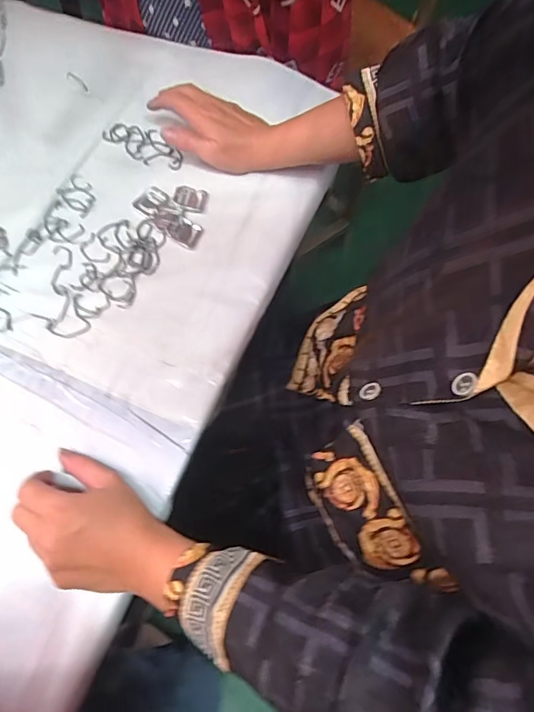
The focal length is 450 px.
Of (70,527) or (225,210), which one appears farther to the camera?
(225,210)

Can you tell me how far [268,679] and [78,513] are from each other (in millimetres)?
161

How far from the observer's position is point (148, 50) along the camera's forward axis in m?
0.570

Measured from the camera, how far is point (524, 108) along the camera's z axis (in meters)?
0.234

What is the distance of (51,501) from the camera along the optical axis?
301mm

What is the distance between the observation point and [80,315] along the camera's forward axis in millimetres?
421

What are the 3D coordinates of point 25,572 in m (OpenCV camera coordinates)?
(-0.197, 0.177, 0.333)

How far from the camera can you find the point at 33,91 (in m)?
0.504

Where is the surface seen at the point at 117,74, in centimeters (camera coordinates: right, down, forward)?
(-19.3, -35.5, 54.7)

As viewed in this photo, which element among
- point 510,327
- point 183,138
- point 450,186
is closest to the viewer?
point 510,327

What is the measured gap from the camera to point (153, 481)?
37.4 cm

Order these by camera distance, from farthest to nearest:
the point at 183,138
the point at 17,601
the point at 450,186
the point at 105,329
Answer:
the point at 183,138 → the point at 105,329 → the point at 17,601 → the point at 450,186

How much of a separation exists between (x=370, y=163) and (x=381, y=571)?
0.359m

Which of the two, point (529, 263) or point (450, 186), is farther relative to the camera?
point (450, 186)

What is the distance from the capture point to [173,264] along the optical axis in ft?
1.498

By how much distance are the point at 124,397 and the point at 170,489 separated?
0.304 ft

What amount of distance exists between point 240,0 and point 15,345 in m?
0.456

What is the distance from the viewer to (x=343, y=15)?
60.9 cm

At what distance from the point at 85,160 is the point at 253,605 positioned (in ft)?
1.578

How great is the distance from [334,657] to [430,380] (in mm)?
159

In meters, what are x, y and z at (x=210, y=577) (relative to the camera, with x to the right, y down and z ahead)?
(-0.040, 0.148, 0.294)

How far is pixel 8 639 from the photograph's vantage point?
31.3 centimetres

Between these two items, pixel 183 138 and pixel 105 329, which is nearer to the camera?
pixel 105 329
